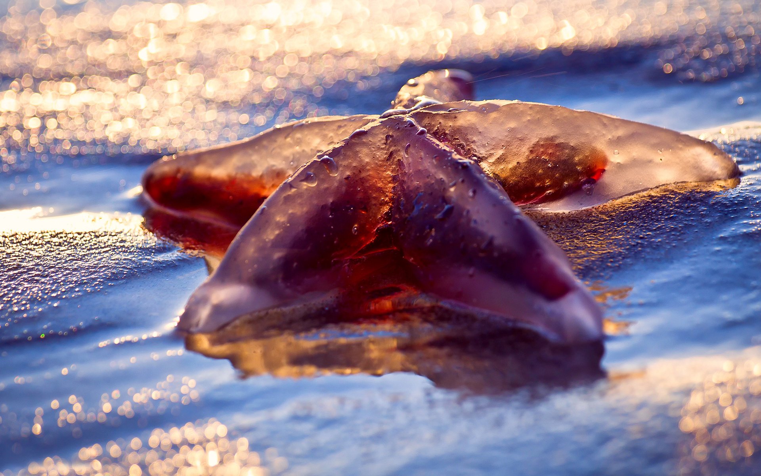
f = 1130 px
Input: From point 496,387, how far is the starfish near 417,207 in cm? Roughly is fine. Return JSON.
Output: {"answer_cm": 4}
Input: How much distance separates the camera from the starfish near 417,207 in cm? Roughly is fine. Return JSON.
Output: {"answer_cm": 22}
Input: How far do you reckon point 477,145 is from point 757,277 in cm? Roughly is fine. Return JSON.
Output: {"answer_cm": 6}
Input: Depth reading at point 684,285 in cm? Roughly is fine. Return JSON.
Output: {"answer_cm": 21}
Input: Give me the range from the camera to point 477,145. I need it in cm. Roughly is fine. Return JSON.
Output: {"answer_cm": 24}
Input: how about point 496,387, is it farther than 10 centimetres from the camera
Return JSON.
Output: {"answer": true}
